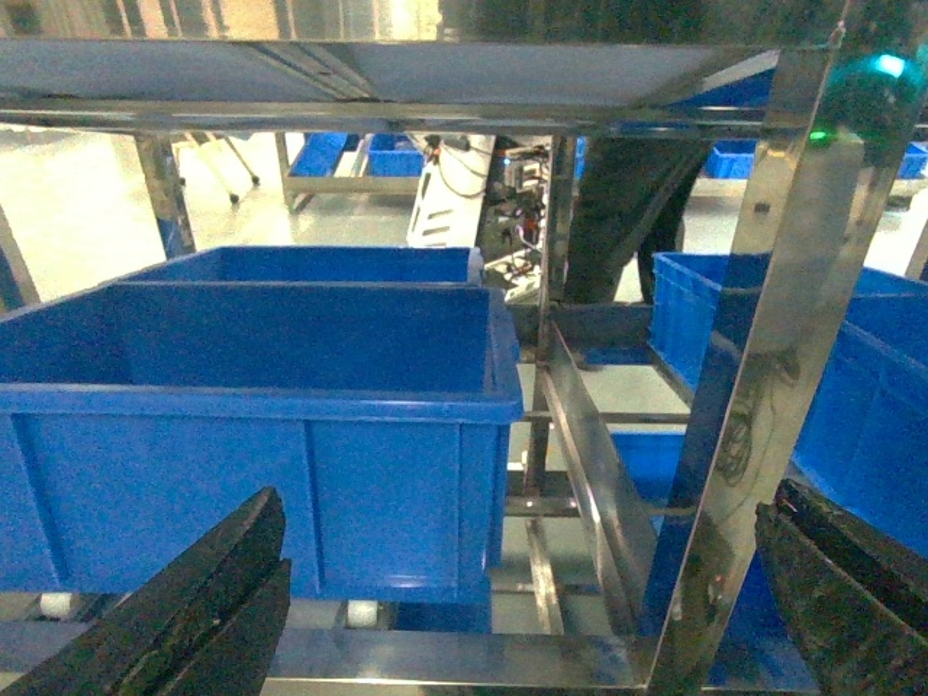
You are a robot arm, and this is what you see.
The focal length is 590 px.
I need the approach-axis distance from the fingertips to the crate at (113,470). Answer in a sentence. Along where the gripper points, the separation between its tips and the crate at (113,470) is 23.2 centimeters.
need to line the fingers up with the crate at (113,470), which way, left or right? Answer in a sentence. For alignment with the crate at (113,470), the direction of travel is left.
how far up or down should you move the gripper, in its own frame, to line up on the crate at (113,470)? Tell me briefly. You'd move 19.6 centimeters down.
